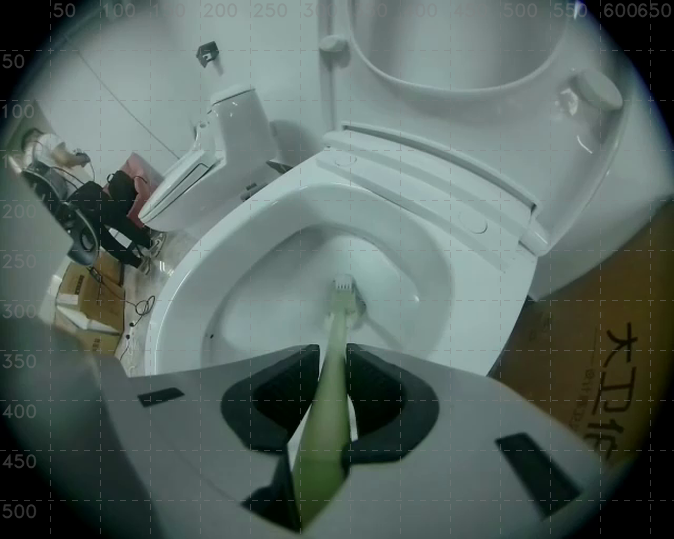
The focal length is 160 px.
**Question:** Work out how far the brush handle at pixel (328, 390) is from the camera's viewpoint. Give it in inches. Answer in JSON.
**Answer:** {"estimate_in": 3}

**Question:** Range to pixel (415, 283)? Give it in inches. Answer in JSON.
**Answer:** {"estimate_in": 9}

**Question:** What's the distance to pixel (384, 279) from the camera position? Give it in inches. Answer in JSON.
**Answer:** {"estimate_in": 12}

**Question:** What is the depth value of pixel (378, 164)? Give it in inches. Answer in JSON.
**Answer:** {"estimate_in": 8}

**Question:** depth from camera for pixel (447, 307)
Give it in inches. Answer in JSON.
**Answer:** {"estimate_in": 5}

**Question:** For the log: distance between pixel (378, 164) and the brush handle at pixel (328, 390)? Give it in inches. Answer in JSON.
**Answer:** {"estimate_in": 10}

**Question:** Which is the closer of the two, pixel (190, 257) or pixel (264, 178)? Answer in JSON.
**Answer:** {"estimate": "pixel (190, 257)"}

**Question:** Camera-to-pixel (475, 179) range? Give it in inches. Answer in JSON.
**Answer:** {"estimate_in": 5}

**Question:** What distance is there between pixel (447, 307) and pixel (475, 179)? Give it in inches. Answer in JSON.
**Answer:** {"estimate_in": 6}

